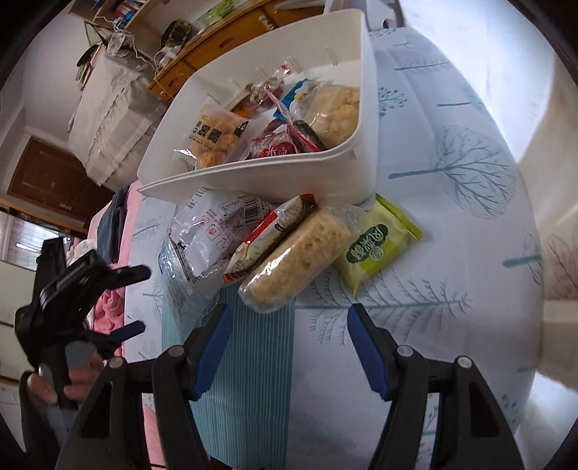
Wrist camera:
Q: Tell me if the red-edged packet at <288, 216> would slide into a 36mm opening without touching the sides. Yes or no?
A: yes
Q: Order the green packet at <386, 229> and the white bin at <342, 167> by distance to the camera: which is closest?
A: The white bin, by the look of it.
Q: camera to the red-edged packet at <288, 216> distance pls
A: I'd say 138mm.
Q: what length is the red-edged packet at <288, 216>
A: Around 84mm long.
